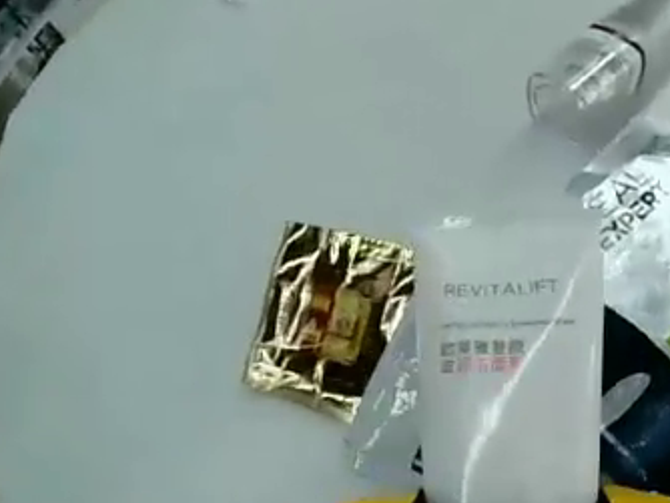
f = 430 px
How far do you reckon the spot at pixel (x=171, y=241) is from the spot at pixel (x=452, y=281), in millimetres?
About 162mm, straight-line.
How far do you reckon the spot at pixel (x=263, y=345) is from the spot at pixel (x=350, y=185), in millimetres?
About 71mm, straight-line.
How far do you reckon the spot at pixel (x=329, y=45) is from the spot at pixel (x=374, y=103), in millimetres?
About 65mm, straight-line.
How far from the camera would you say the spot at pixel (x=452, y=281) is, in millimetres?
Approximately 95mm.
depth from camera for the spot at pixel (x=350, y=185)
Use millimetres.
Roughly 174mm.
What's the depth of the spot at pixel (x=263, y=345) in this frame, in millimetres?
Looks like 161mm.
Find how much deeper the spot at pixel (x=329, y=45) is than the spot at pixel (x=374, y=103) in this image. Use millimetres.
It's 35mm deeper.
